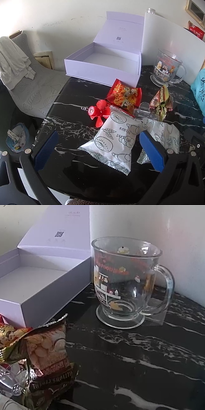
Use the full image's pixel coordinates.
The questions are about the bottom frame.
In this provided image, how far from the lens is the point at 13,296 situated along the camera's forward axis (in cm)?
35.2

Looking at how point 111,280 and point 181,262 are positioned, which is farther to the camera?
point 181,262

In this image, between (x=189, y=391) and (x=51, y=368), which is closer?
(x=51, y=368)

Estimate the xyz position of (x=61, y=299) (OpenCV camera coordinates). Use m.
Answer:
(-0.066, -0.014, 0.314)

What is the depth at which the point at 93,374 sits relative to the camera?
21.4 centimetres

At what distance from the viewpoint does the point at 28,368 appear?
0.164m

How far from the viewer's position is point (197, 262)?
344 millimetres

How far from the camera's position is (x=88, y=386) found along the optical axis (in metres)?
0.200

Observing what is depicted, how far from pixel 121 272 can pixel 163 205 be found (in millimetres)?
205

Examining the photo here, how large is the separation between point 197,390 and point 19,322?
0.249m

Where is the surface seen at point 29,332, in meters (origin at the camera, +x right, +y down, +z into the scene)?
(-0.063, 0.020, 0.159)

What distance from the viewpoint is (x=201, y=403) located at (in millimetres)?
187

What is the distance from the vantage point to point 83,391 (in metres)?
0.194

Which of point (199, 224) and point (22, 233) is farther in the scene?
point (22, 233)

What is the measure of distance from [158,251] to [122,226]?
131 millimetres

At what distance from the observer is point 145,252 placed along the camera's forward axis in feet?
0.920

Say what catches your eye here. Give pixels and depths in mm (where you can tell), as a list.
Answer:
- printed glass mug (124,282)
- brown wrapper (49,358): 164 mm

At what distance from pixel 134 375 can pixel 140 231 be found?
0.891 feet
